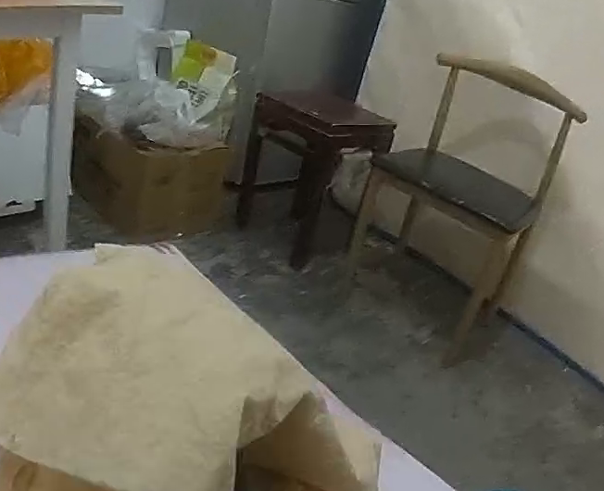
Please report the distance between the lens and the point at (x=441, y=461).
1101mm
The point at (x=68, y=65) nearer to the lens than the point at (x=24, y=483)? Reply YES or NO.
NO
Verify: the point at (x=329, y=334) has smaller depth from the camera than the point at (x=257, y=392). Reply YES or NO.
NO
What's the 3D distance the point at (x=441, y=461) to the point at (x=213, y=337)?
1119mm
Can you estimate how far the point at (x=257, y=392) is from the point at (x=468, y=374)?
1406mm
Pick the farther one: the point at (x=468, y=374) or the point at (x=213, y=337).
the point at (x=468, y=374)
